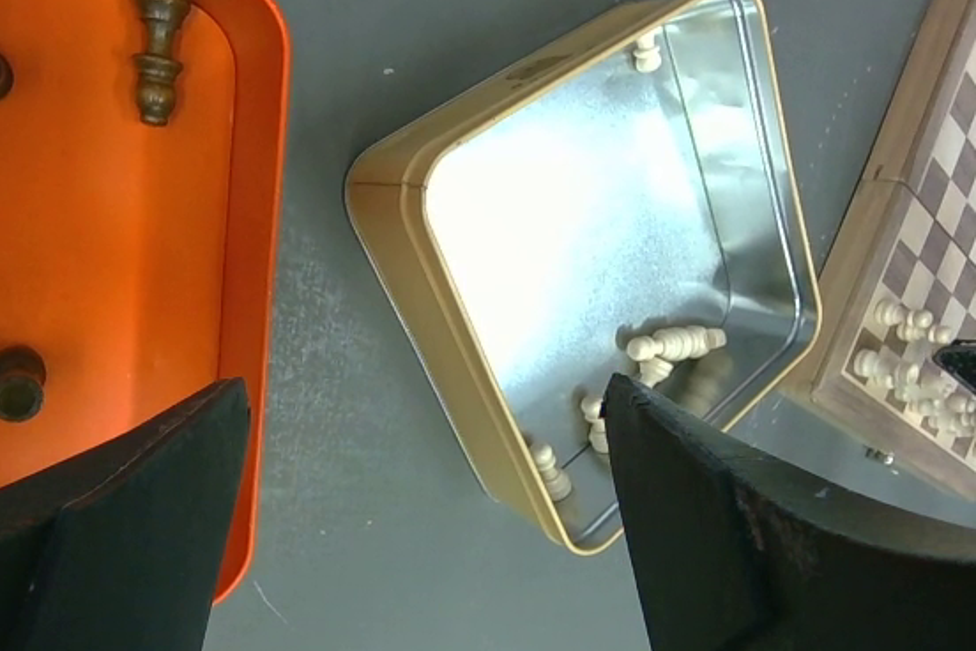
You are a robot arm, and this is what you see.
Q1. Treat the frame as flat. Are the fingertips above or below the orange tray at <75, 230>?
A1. below

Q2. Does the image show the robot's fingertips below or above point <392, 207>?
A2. below

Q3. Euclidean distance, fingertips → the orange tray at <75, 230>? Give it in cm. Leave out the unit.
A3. 13.6

